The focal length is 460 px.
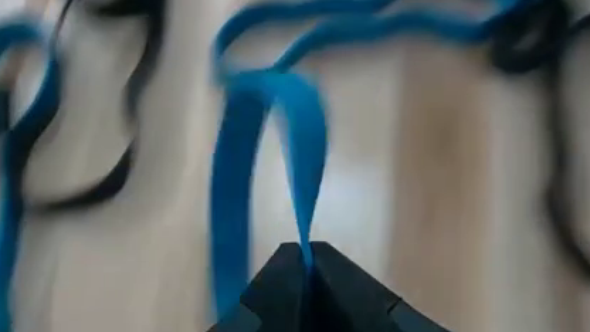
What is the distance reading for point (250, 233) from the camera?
0.623 feet

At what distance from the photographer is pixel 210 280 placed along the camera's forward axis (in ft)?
0.603

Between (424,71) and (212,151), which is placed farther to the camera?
(424,71)

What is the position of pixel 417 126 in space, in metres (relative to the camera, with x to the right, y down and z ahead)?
(0.057, -0.018, 0.220)

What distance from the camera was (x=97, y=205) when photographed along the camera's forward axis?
0.622 feet

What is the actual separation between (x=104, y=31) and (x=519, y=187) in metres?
0.210

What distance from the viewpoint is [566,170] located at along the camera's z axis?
0.721 ft

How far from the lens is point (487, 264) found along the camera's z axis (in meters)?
0.199

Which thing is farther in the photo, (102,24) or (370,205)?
(102,24)

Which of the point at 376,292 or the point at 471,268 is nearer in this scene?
the point at 376,292

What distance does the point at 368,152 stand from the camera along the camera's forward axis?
0.699ft

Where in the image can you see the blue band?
(299, 233)

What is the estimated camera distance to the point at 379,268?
0.634 ft

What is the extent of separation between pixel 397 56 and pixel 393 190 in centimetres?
7.1

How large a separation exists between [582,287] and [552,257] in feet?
0.054

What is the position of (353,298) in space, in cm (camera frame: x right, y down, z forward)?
(1.0, 2.2, 7.5)

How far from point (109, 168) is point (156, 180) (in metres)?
0.021

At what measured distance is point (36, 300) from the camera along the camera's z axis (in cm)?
17.3
